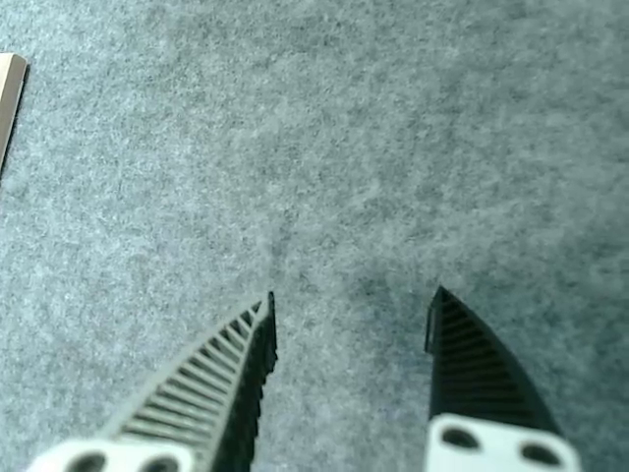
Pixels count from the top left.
From this vantage point, how far off is the point at (176, 84)? Reply in plain English.

It's about 19.9 cm away.

Given the point at (70, 339) and the point at (456, 156), return the one closer to the camera. Reply in plain English.

the point at (456, 156)

How much distance separates the camera from the point at (597, 201)? Reply in plain English.

Close to 12.5 cm.

I'd like the distance from the camera to the point at (143, 104). Reply in plain English.

Somewhere near 20.5 cm.

Estimate how far from the lens the point at (373, 111) is. Reply in plain English.

Estimated at 15.7 cm.

Can you estimate how far the point at (176, 84) is from the point at (373, 111)? Reply in plain English.

approx 9.5 cm

Depth of the point at (376, 40) from the viewer? Reply in plain English.

16.0 cm.

